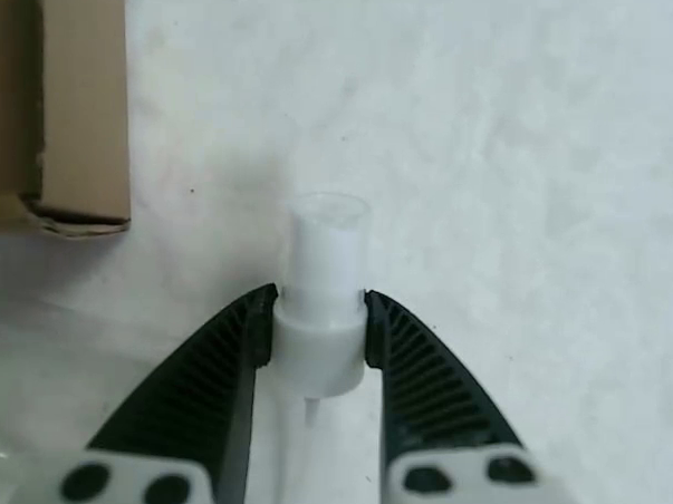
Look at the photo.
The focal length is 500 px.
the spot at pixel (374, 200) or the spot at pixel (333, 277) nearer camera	spot at pixel (333, 277)
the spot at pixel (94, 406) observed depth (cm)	16.5
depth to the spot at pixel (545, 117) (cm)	18.3
